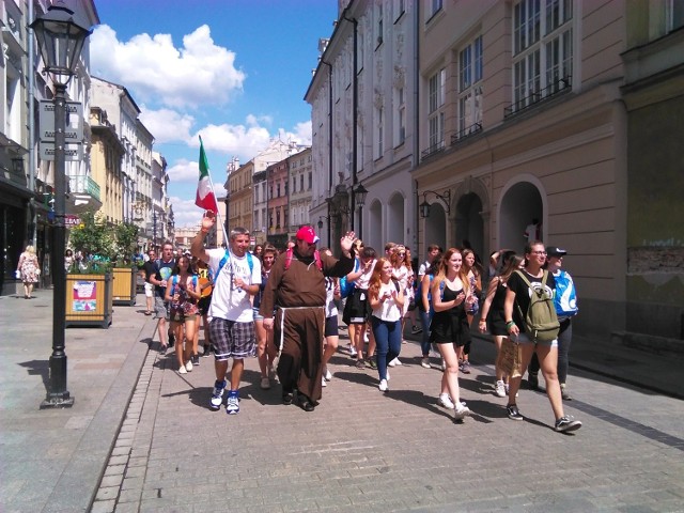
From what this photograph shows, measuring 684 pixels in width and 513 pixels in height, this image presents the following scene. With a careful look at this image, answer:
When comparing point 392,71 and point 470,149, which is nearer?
point 470,149

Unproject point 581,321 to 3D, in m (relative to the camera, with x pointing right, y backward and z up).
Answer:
(4.78, -11.23, -1.29)

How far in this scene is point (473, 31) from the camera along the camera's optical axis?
1603 cm

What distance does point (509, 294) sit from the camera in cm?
540

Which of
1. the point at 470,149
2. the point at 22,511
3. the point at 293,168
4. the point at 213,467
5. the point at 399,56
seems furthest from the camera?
the point at 293,168

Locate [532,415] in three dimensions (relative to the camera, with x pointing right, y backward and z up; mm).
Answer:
(1934, -5715, -1609)

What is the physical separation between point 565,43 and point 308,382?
32.9ft

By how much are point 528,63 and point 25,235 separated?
1828 cm

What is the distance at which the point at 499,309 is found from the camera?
673 centimetres

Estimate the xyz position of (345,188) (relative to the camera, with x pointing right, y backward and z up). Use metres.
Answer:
(0.21, -31.27, 3.76)

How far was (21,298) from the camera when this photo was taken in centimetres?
1808

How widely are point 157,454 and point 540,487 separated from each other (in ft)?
9.58

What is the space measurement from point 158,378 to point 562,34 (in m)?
10.8

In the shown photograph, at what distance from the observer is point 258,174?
6881cm

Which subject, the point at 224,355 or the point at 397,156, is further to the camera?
the point at 397,156

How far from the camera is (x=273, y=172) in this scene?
63.9 metres

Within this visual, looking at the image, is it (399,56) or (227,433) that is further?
(399,56)

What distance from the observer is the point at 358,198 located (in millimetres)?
24031

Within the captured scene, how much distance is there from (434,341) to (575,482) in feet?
6.67

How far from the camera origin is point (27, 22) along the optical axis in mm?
20656

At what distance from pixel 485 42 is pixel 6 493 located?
49.0 feet

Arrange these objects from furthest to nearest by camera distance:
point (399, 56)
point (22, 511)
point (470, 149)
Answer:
point (399, 56), point (470, 149), point (22, 511)

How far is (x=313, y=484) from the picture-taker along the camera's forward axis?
3918 millimetres
